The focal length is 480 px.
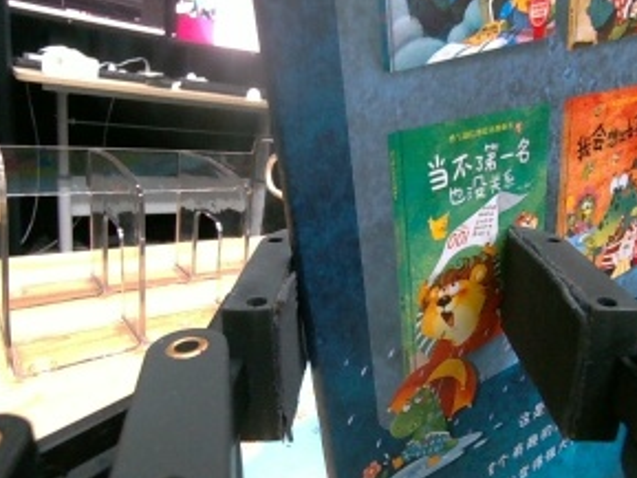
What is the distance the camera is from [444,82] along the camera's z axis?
7.8 centimetres

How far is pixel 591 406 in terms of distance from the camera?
0.065 meters

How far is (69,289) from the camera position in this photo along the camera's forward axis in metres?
0.442

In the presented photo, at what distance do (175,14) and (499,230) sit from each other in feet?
6.311

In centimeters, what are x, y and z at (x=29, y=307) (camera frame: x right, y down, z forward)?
(-23.3, 5.6, 41.0)

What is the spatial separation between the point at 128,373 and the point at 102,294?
12.6 centimetres

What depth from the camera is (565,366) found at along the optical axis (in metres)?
0.068

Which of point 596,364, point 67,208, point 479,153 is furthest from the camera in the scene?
point 67,208

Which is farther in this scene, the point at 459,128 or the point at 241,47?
the point at 241,47

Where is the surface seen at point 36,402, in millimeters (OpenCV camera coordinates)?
(-171, 100, 308)

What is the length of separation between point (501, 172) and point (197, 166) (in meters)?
0.398

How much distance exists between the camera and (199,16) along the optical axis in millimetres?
1786

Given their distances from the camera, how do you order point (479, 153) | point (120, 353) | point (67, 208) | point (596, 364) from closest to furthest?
point (596, 364), point (479, 153), point (120, 353), point (67, 208)

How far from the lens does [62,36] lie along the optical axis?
1643 mm

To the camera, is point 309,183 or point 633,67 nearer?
point 309,183

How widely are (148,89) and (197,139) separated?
0.571 m

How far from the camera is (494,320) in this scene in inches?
3.78

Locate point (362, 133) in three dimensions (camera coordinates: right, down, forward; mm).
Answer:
(7, -16, 74)

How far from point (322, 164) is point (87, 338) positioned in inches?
14.06

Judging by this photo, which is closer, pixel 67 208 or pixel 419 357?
pixel 419 357

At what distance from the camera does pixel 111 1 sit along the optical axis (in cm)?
165.4

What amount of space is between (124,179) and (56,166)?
0.345 ft

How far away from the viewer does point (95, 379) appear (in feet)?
1.089
